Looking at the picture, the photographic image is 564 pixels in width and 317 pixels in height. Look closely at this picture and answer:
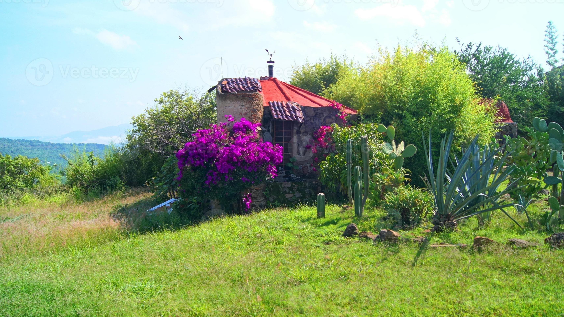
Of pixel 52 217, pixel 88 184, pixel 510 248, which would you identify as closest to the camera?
pixel 510 248

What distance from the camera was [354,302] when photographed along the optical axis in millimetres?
3856

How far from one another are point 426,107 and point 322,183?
379cm

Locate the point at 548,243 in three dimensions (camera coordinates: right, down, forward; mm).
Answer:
(3417, 1085, 4834)

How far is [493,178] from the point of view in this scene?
6.29m

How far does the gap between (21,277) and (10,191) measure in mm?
13105

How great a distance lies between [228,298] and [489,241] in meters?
3.41

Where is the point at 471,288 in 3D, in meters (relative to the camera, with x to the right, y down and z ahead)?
(1.99, 1.36, 3.95)

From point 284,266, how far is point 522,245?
9.95 feet

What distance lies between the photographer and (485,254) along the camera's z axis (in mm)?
4763

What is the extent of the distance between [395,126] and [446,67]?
219 centimetres

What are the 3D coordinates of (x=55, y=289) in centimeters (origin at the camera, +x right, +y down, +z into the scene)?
(-263, 152, 437)

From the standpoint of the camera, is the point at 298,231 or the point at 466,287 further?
the point at 298,231

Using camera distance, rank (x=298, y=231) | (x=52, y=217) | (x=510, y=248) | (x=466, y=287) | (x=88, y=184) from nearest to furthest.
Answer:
(x=466, y=287), (x=510, y=248), (x=298, y=231), (x=52, y=217), (x=88, y=184)

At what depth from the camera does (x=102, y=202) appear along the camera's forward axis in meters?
13.3

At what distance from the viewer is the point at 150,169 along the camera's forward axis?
53.0 feet

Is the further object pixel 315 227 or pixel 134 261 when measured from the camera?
pixel 315 227

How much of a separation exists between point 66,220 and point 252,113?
19.2 ft

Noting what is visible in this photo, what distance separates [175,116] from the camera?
49.0 feet

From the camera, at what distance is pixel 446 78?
10693mm

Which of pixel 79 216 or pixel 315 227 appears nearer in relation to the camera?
pixel 315 227

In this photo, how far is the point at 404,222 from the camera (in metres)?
6.34

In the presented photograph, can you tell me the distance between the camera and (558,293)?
12.1ft
